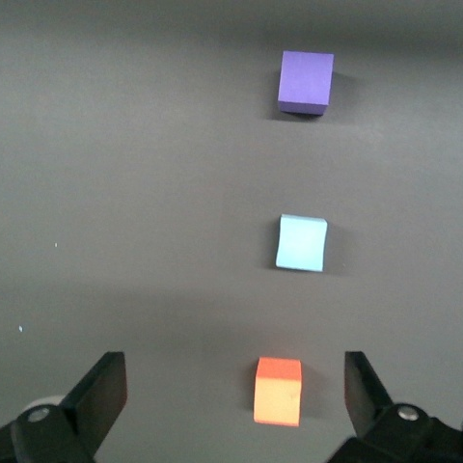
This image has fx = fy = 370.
[request] What is the true 3D distance from the blue block seen at 300,242 to the orange block seen at 278,391 in centimetres?
[reply] 20.1
[request] how wide the orange block seen at 278,391 is in centimetres?
[reply] 6.4
[request] Give me the depth of the orange block seen at 278,391. Use centimetres.
[reply] 49.6
[request] how wide would u say the blue block seen at 300,242 is
Use centimetres.
[reply] 6.0
[request] Could a parallel gripper set to 8.7 centimeters close around the purple block seen at 307,81?
[reply] Yes.
